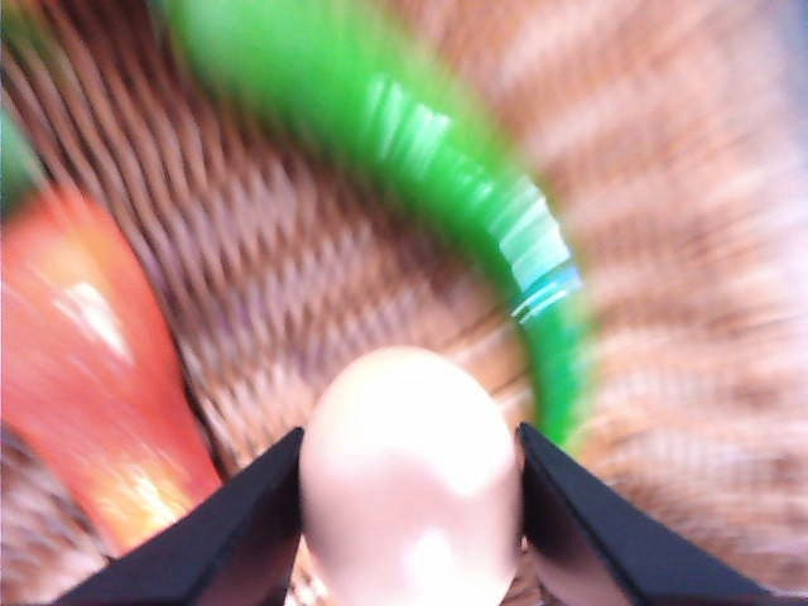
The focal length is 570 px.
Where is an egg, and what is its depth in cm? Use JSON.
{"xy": [410, 489], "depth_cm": 8.8}
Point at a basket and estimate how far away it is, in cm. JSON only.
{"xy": [658, 116], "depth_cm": 15.9}
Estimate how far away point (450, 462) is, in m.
0.09
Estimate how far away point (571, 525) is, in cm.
8.7
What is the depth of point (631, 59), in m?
0.15
